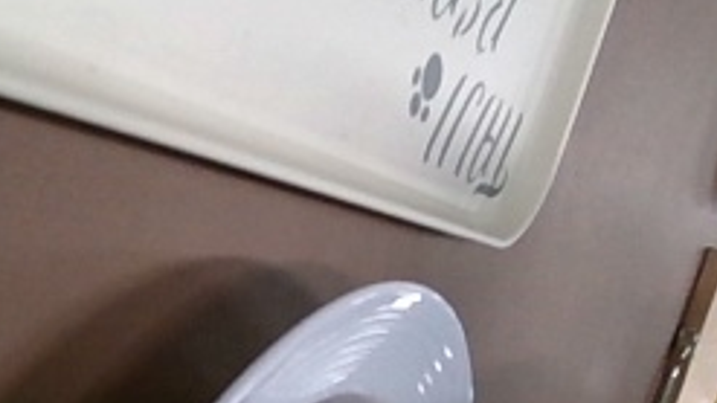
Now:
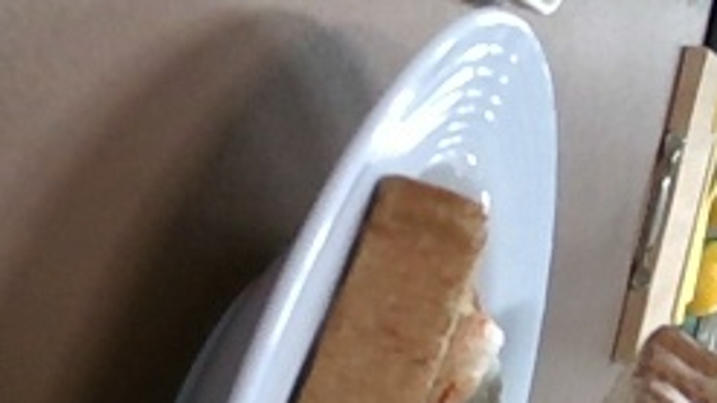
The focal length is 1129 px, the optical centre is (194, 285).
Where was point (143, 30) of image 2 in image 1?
[85, 282]
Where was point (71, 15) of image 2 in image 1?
[21, 277]
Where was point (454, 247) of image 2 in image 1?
out of view
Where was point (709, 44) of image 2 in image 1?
out of view
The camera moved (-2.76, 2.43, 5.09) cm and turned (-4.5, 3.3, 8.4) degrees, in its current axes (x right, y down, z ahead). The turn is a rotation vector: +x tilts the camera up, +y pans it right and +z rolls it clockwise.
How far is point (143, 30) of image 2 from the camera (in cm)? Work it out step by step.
In image 1: (85, 282)
Lens distortion: small
With the camera's turn undone = (85, 282) rotated by (4.5, -3.3, -8.4) degrees = (13, 214)
Shift in y = 214 - 30 = 184 px
Pixels from centre = 214 - 285 = -71 px
Depth = (focal length * move down - pixels from centre * move ahead) / shift = (1129 * 2.43 - (-71) * 5.09) / 184 = (2743.47 - (-361.39)) / 184 = 3104.86 / 184 = 16.9 cm
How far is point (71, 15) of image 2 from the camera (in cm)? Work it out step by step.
In image 1: (21, 277)
Lens distortion: small
With the camera's turn undone = (21, 277) rotated by (4.5, -3.3, -8.4) degrees = (-52, 218)
Shift in y = 218 - 15 = 203 px
Pixels from centre = 218 - 285 = -67 px
Depth = (focal length * move down - pixels from centre * move ahead) / shift = (1129 * 2.43 - (-67) * 5.09) / 203 = (2743.47 - (-341.03)) / 203 = 3084.5 / 203 = 15.2 cm
